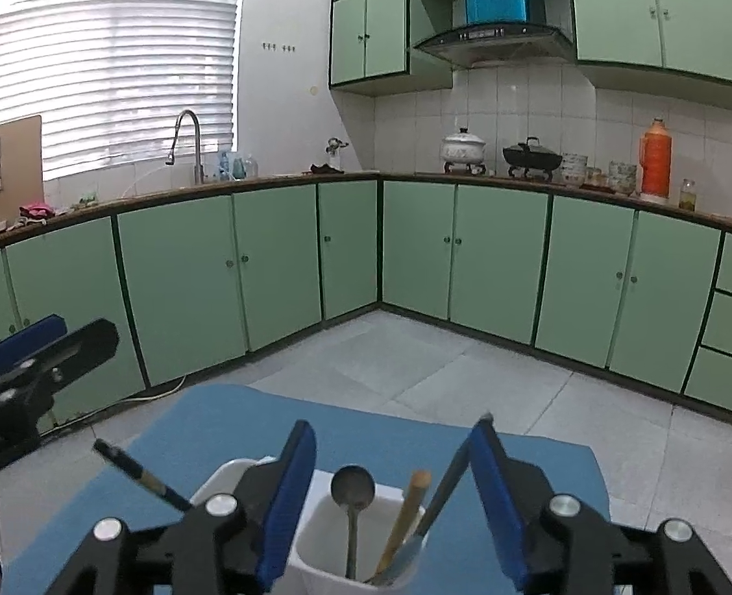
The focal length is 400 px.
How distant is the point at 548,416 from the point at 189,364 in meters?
1.435

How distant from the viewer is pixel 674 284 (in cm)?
118.7

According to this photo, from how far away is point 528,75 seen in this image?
6.150 ft

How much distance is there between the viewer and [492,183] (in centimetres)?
167.5

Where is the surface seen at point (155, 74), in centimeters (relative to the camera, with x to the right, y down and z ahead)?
(-108.0, -114.9, 158.0)

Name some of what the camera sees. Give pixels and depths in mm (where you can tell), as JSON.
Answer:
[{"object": "metal spoon", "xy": [352, 493], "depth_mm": 234}, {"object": "grey tiled floor", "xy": [716, 525]}, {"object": "dark-handled utensil", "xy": [443, 496], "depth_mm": 170}]

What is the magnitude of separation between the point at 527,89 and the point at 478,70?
355 mm

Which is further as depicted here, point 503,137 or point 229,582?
point 503,137

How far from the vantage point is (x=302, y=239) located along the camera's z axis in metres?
1.835

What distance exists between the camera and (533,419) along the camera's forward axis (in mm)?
1288

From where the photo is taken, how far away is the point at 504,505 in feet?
0.269

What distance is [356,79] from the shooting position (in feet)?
7.173

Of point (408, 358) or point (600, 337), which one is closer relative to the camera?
point (600, 337)

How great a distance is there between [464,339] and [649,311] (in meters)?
0.935

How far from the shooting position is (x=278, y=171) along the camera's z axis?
2.271m

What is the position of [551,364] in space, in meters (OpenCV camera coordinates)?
(0.852, 0.297, 1.670)

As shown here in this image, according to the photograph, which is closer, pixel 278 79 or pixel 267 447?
pixel 267 447

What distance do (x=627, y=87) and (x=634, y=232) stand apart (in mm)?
861
